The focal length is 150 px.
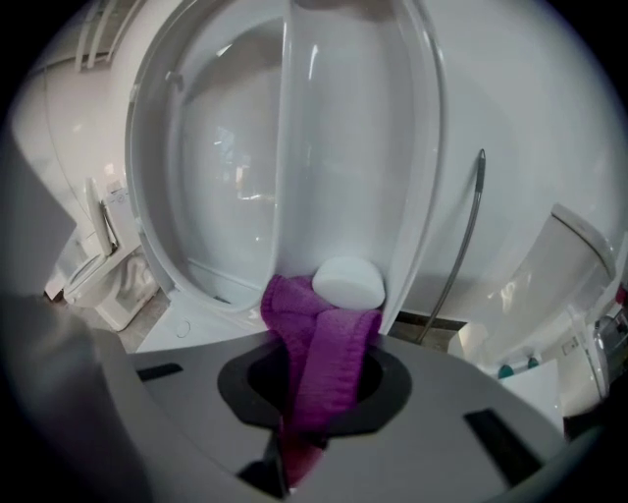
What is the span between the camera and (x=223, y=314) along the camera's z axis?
0.22m

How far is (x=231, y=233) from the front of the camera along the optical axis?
0.19m

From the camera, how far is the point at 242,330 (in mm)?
204

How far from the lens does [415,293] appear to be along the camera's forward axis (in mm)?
530

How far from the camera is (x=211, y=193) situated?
0.543 feet

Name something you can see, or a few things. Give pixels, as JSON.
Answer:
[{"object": "purple cloth", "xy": [328, 339]}, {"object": "white oval bumper", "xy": [349, 283]}]

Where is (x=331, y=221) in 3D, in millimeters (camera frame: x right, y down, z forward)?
(13, -29, 137)

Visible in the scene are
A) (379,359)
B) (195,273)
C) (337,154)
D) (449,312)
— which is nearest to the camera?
(379,359)

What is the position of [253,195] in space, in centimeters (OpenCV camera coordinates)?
(-7.0, -6.3, 15.0)

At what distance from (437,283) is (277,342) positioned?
2.032ft

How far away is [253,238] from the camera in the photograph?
177mm

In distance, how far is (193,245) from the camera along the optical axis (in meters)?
0.23

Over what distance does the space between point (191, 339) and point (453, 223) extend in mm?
685

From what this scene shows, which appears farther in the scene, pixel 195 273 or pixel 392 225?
pixel 195 273

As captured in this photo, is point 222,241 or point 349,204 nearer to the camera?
point 349,204

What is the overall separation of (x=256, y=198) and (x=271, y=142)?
0.197 ft

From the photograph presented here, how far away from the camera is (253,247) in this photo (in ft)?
0.60

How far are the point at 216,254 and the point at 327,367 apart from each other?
0.23 m
